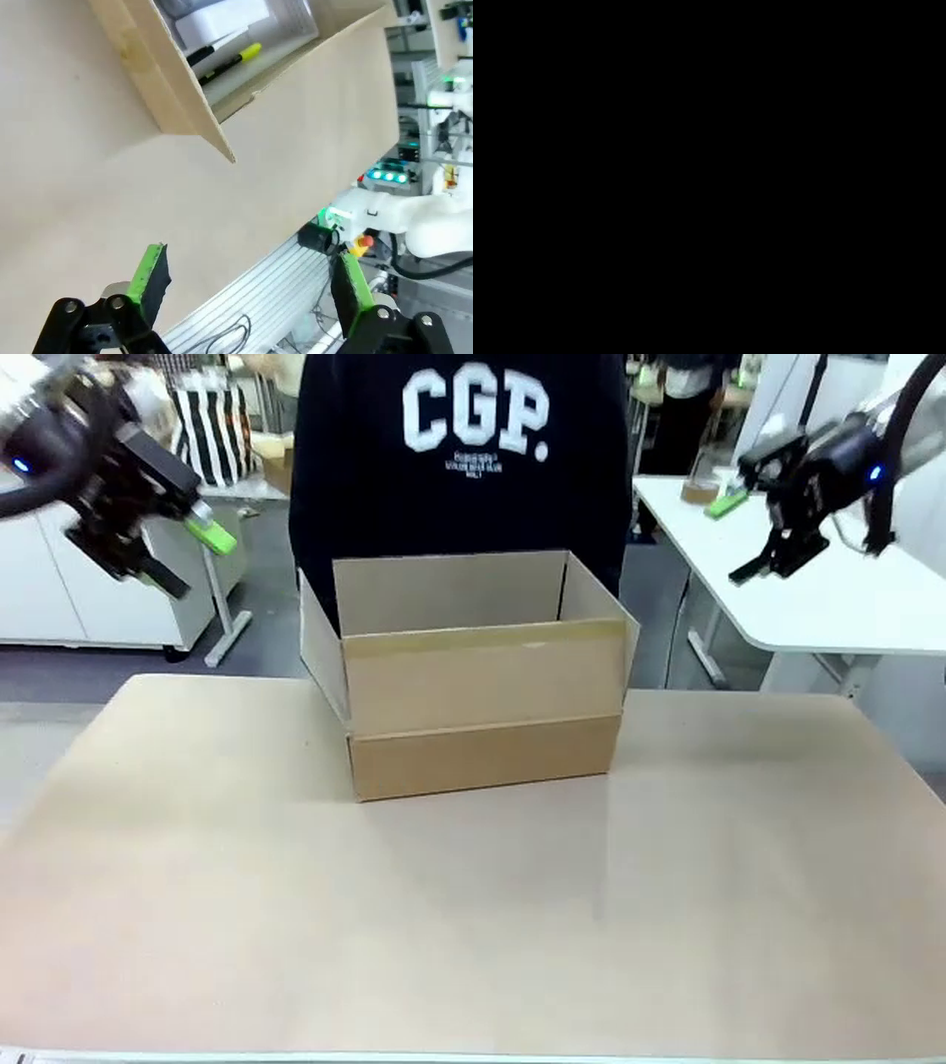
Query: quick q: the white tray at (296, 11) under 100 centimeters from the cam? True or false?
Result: true
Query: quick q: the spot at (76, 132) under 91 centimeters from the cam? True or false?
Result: true
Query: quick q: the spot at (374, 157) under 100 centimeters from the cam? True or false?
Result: true
